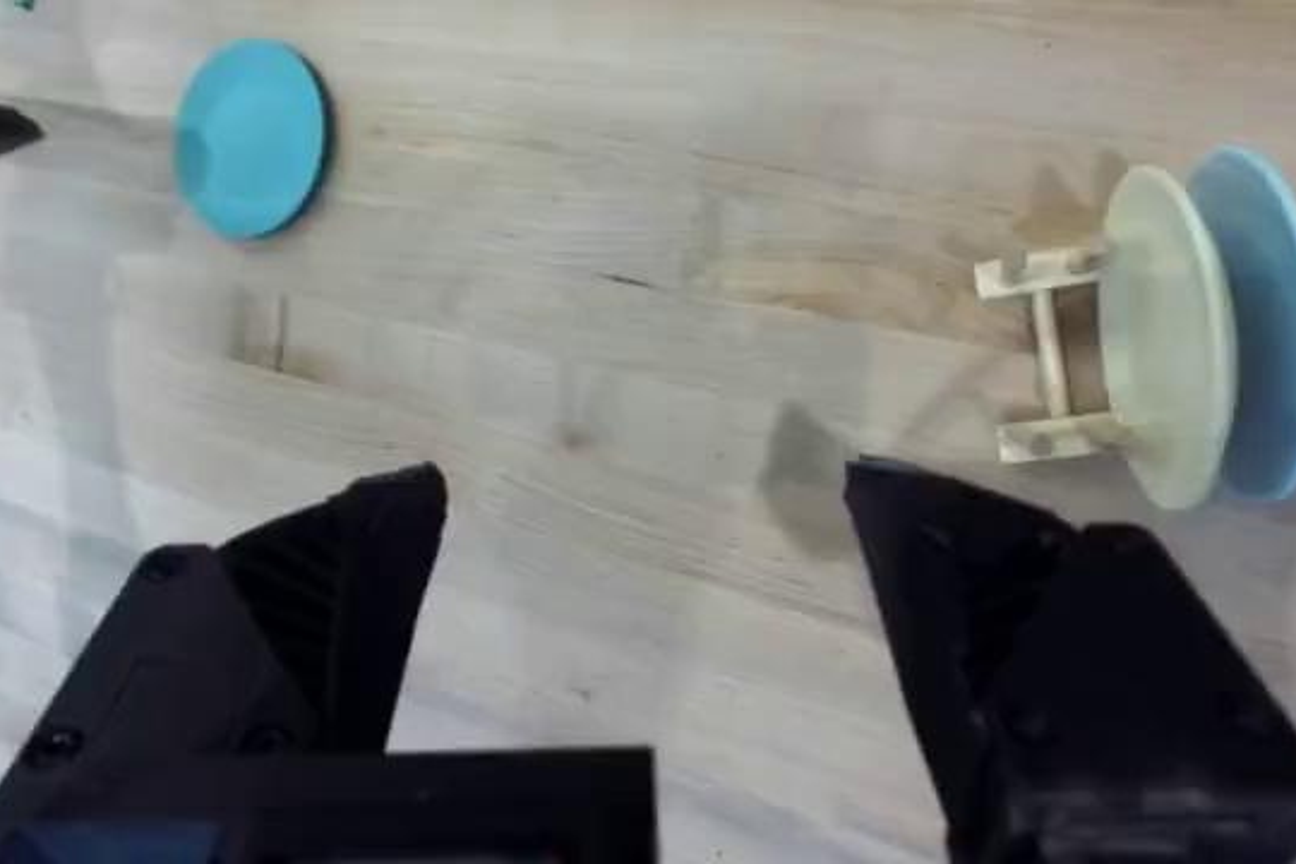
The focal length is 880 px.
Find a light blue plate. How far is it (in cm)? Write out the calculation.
Position in the image: (1244, 200)
Opposite edges: (1248, 150), (1288, 493)
Size in pixels = √((1288 − 1248)² + (493 − 150)²) = 345 px
Actual size ≈ 10.2 cm
Depth = focal length × actual size / size in pixels = 880 × 10.2 / 345 = 26.0 cm
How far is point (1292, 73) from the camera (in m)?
0.33
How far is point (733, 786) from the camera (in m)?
0.42
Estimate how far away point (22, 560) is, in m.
0.61
